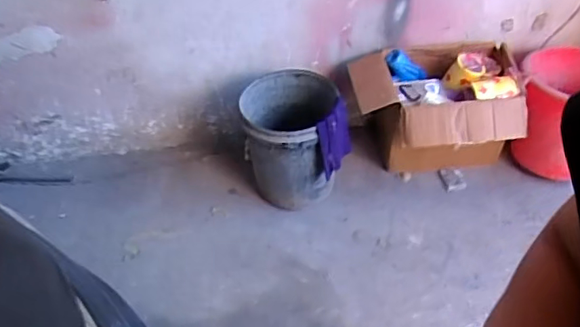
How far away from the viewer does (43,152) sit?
2.049 meters

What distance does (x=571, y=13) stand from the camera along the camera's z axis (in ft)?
5.920

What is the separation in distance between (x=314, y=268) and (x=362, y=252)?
0.173m

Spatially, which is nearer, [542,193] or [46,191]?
[542,193]

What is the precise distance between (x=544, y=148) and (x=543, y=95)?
18.9cm

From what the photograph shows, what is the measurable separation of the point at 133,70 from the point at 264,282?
861 millimetres

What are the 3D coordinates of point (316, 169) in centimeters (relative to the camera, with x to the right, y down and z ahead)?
(8.3, 2.1, 167.3)

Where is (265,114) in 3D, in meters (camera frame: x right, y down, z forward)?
(-0.087, -0.170, 1.837)

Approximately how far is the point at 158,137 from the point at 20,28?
607 millimetres

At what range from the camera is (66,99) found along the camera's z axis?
74.94 inches

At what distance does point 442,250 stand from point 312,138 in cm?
54.2

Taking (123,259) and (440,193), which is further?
(440,193)

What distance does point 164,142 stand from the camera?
6.757 feet

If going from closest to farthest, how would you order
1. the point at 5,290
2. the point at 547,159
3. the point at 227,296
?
the point at 5,290, the point at 227,296, the point at 547,159

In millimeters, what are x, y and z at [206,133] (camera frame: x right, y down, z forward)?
(-330, -116, 2066)

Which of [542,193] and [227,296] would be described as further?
[542,193]

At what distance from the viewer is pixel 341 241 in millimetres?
1715

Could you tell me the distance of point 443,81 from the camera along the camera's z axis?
1.785 metres

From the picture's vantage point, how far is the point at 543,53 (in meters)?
1.865

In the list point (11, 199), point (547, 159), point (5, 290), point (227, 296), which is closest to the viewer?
point (5, 290)

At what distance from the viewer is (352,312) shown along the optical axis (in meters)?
1.502

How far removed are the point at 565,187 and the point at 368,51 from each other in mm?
833

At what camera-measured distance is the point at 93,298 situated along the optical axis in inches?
26.07
